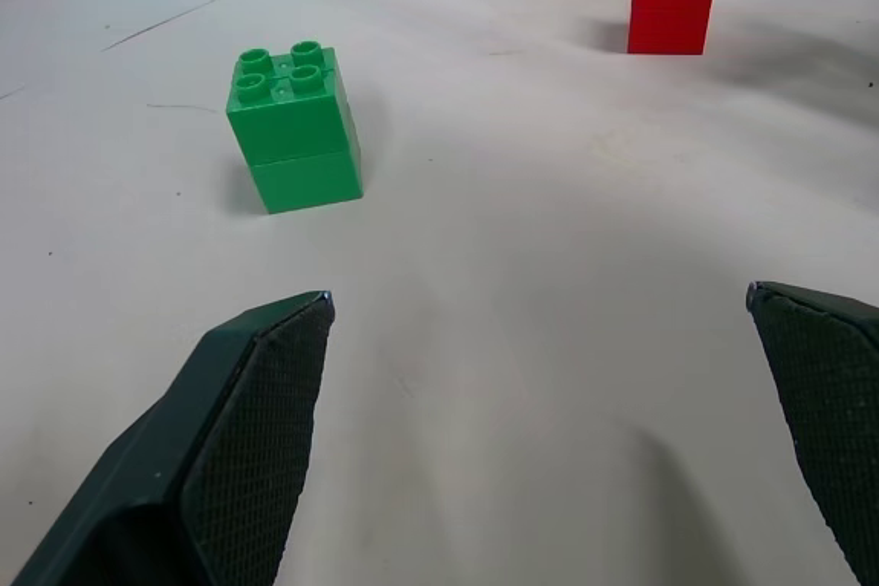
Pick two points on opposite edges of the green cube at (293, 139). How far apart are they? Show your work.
True span ≈ 4.7 cm
Edge pixels: (279, 55), (306, 207)
Span in pixels = √((306 − 279)² + (207 − 55)²) = 154 px
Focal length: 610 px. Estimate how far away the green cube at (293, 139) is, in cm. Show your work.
Distance from the camera = focal length × true span ÷ span in pixels = 610 × 4.7 ÷ 154 = 18.6 cm
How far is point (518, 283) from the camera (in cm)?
16.4
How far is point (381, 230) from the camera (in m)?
0.188
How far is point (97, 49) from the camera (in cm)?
30.8
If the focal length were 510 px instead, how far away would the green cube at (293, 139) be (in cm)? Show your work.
Distance from the camera = focal length × true span ÷ span in pixels = 510 × 4.7 ÷ 154 = 15.6 cm
